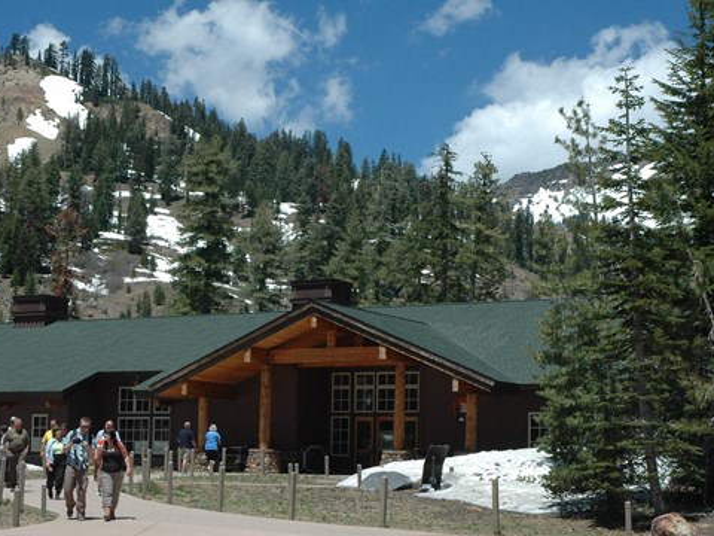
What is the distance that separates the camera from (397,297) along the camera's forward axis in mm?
72103

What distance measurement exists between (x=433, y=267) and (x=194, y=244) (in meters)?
13.1

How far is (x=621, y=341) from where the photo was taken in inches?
868

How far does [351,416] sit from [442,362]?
5860 millimetres

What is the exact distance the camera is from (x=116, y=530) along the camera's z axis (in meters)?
16.7

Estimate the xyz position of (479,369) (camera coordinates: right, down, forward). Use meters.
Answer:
(3.31, 2.75, 30.08)

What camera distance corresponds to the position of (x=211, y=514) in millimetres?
20237

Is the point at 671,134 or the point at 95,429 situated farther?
the point at 95,429

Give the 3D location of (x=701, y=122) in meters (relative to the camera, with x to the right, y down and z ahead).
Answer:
(7.36, -3.11, 24.04)

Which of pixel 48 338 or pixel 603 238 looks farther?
pixel 48 338

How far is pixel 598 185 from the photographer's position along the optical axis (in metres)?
22.4

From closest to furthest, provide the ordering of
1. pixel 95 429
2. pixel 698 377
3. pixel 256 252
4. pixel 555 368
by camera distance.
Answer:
pixel 698 377 → pixel 555 368 → pixel 95 429 → pixel 256 252

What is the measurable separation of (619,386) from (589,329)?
127 cm

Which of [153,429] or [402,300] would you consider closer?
[153,429]

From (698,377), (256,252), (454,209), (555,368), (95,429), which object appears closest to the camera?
(698,377)

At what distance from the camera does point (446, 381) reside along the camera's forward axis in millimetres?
32319

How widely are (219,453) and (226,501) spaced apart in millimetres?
10689

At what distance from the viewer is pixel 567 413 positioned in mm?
22817

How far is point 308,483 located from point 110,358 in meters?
12.3

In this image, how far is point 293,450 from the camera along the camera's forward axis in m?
33.7

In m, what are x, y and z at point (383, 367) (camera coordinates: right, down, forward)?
(0.80, 3.04, 34.09)

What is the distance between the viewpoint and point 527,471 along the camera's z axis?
26245 millimetres

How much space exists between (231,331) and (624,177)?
67.7ft
